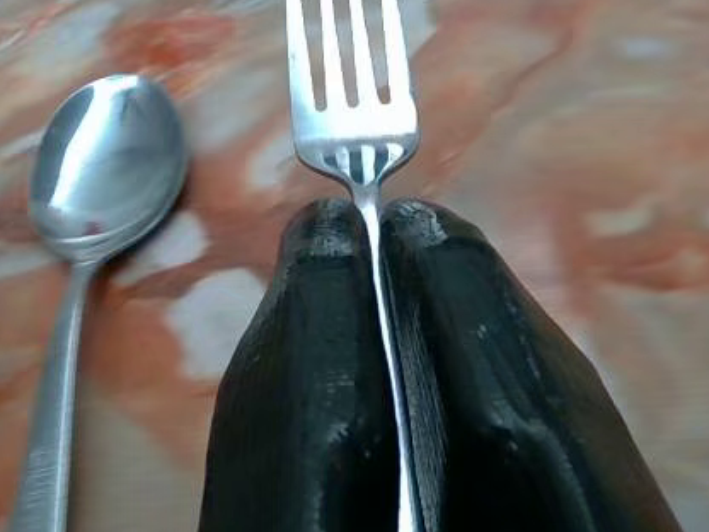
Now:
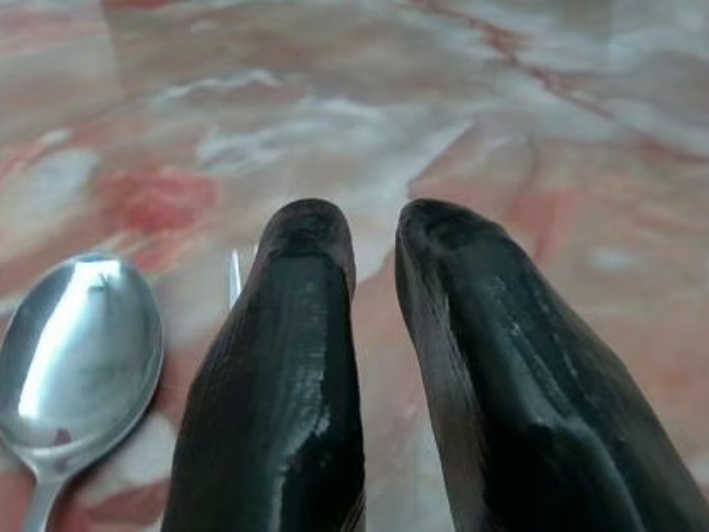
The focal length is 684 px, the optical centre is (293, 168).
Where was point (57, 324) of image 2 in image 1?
[81, 130]
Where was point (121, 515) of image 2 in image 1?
[154, 292]
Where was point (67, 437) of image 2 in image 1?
[98, 229]
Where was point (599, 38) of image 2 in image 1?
out of view
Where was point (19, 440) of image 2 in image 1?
[54, 234]
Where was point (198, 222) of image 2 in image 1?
[218, 52]
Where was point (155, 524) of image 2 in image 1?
[187, 294]
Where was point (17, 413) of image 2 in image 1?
[51, 212]
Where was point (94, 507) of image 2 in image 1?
[128, 286]
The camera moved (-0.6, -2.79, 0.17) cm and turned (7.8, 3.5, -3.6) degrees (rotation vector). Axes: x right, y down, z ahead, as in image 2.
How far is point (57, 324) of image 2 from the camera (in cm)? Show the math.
Match in image 1: (81, 130)
Lens distortion: small
Corrected for the turn = (81, 130) rotated by (-7.8, -3.5, 3.6) degrees = (34, 209)
Parallax in y = 209 - 324 = -115 px
Pixels from centre = 209 - 168 = 41 px
Depth = (focal length * move down - pixels from centre * move ahead) / parallax = (684 * (-2.79) - 41 * 0.17) / (-115) = (-1908.36 - 6.97) / (-115) = -1915.33 / (-115) = 16.7 cm
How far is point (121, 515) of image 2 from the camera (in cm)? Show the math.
Match in image 1: (154, 292)
Lens distortion: small
Corrected for the turn = (154, 292) rotated by (-7.8, -3.5, 3.6) degrees = (93, 383)
Parallax in y = 383 - 515 = -132 px
Pixels from centre = 383 - 168 = 215 px
Depth = (focal length * move down - pixels from centre * move ahead) / parallax = (684 * (-2.79) - 215 * 0.17) / (-132) = (-1908.36 - 36.55) / (-132) = -1944.91 / (-132) = 14.7 cm
